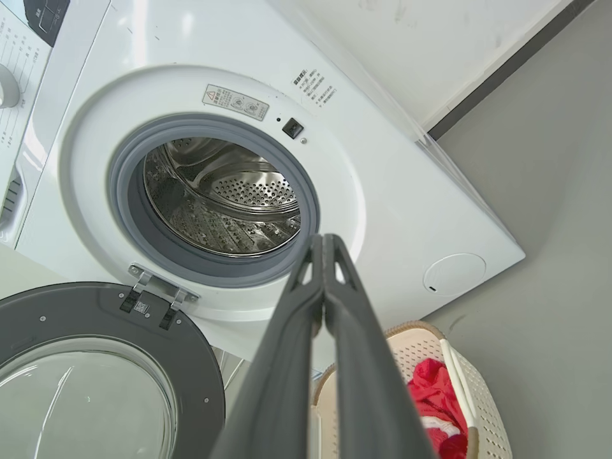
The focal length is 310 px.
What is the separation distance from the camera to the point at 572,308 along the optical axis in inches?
18.29

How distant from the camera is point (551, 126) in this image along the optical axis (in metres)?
0.67

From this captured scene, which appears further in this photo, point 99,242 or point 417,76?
point 417,76

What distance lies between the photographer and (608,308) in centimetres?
42.5

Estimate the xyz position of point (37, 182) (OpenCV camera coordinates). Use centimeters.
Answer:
(-41.0, -7.3, 47.9)

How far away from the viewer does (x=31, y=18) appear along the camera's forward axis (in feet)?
1.17

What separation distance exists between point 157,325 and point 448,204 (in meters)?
0.55

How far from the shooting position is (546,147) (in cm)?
65.7

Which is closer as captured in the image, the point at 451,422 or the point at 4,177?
the point at 451,422

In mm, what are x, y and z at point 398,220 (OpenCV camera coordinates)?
(147, -14, 496)

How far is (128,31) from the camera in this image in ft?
1.16

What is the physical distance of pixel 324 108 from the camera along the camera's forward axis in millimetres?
395

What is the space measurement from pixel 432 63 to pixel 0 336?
110.9 centimetres

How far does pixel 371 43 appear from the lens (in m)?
0.86

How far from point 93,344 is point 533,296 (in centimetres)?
74.3

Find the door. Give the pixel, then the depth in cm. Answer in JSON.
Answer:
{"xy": [65, 375], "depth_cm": 48.7}

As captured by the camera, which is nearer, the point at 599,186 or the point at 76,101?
the point at 76,101

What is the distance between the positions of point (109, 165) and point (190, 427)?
45.9 centimetres
